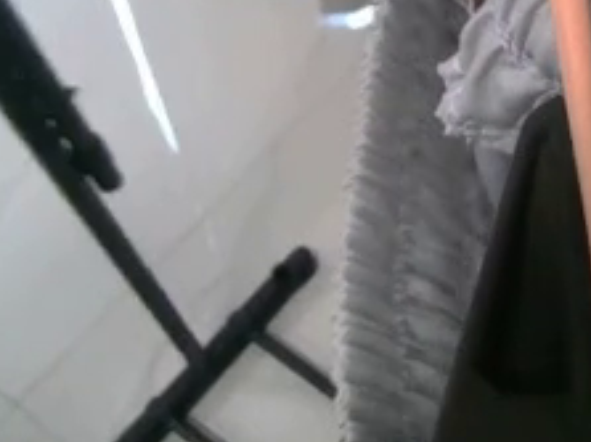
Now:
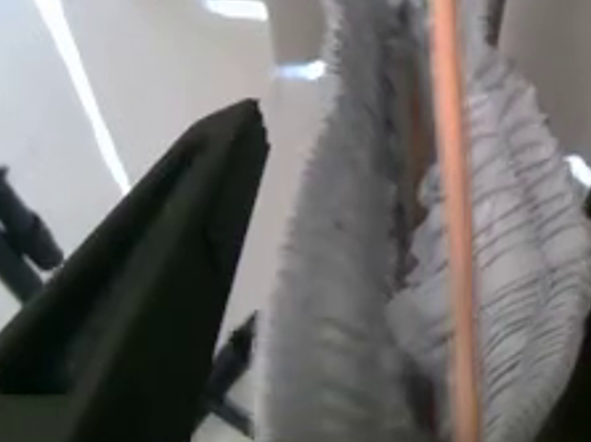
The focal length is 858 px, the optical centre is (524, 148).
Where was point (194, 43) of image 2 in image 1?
out of view
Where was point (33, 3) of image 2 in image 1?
out of view
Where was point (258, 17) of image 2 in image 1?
out of view
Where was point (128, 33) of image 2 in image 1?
out of view
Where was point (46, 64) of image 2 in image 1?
[99, 5]
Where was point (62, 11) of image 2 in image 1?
out of view
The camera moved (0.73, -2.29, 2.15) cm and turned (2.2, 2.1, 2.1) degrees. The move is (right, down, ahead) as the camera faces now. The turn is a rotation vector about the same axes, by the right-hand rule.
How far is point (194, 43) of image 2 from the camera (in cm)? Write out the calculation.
Match in image 1: out of view, so can't triangulate
Depth ≈ 146.8 cm
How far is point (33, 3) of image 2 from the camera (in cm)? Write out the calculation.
Match in image 1: out of view, so can't triangulate
Depth ≈ 148.0 cm
